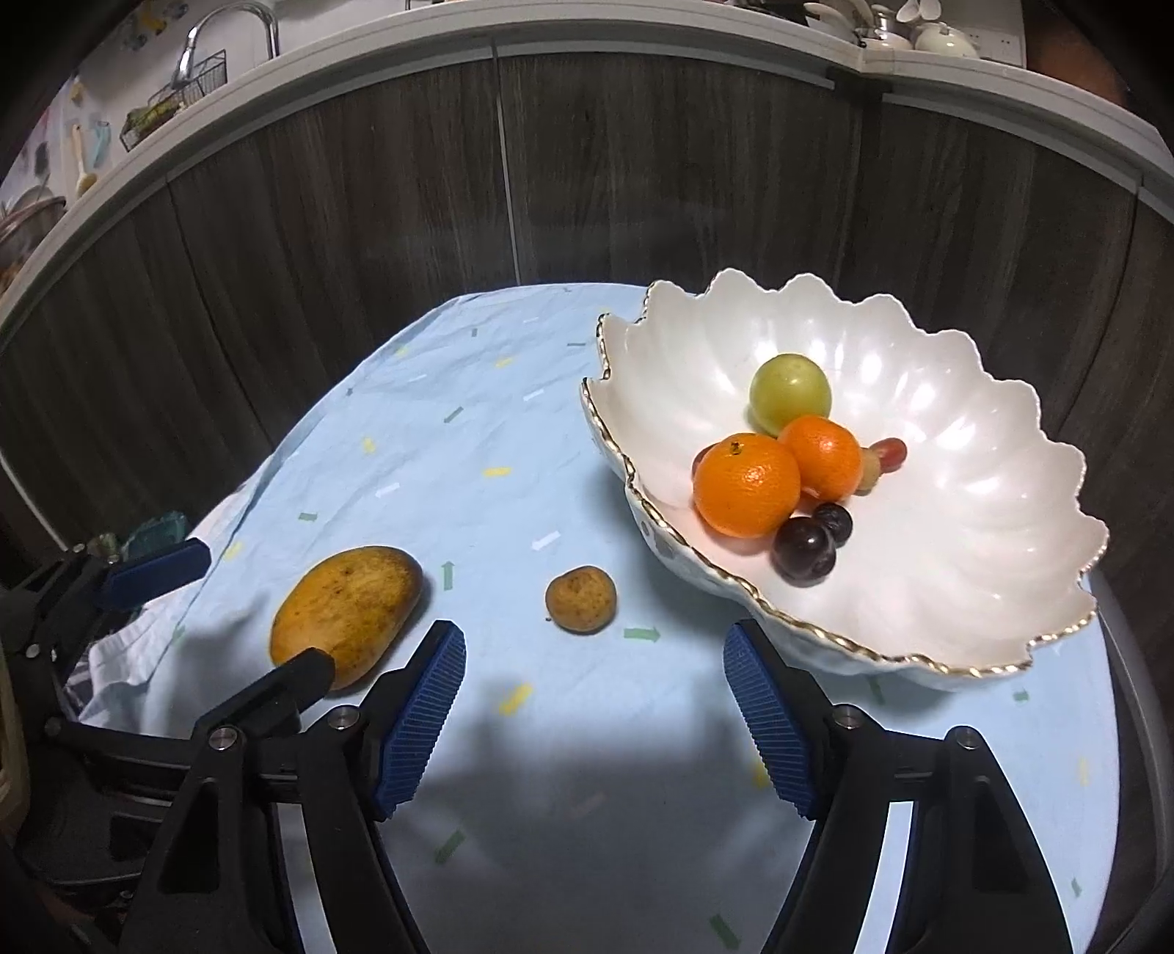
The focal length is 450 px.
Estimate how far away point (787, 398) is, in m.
0.216
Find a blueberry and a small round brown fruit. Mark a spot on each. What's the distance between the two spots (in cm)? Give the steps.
Blueberry: at (805, 551), depth ≈ 16.5 cm
Small round brown fruit: at (580, 597), depth ≈ 16.7 cm
Offset in the image plane ≈ 9.0 cm
Depth offset = 16.7 - 16.5 = 0.2 cm
Straight-line distance = sqrt(offset in the image plane^2 + depth offset^2) = sqrt(9.0^2 + 0.2^2) = 9.0 cm
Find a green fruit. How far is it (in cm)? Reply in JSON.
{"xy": [789, 389], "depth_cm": 21.5}
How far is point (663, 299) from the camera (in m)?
0.245
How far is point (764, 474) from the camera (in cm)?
16.9
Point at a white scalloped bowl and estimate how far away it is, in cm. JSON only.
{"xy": [960, 568], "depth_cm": 17.2}
